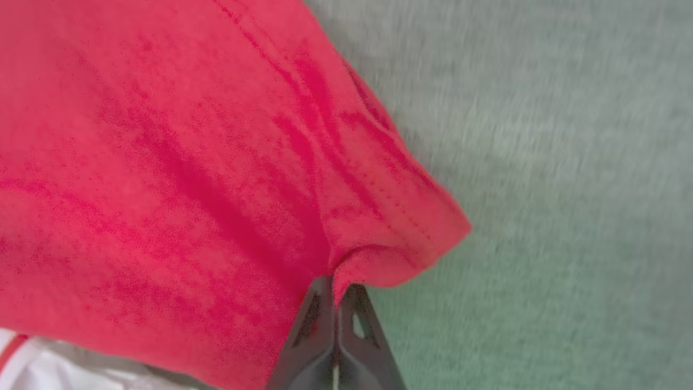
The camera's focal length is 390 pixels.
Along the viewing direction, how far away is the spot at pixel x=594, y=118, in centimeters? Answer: 11.7
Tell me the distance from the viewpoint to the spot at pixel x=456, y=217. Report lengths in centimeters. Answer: 11.8
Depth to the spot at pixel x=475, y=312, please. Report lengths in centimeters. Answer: 12.0
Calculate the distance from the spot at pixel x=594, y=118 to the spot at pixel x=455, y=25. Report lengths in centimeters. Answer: 4.8
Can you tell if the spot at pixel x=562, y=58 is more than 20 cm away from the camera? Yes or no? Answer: no
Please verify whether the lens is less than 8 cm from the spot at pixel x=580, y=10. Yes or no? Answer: no
